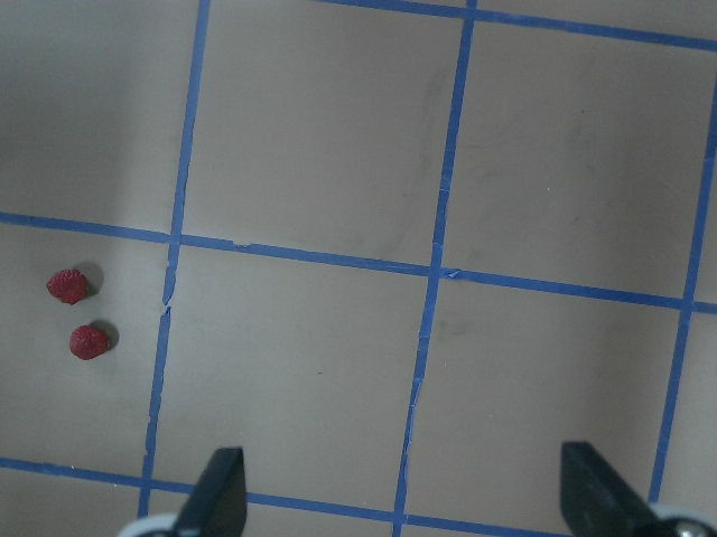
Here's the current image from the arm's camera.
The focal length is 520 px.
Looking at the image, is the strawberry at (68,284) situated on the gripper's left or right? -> Left.
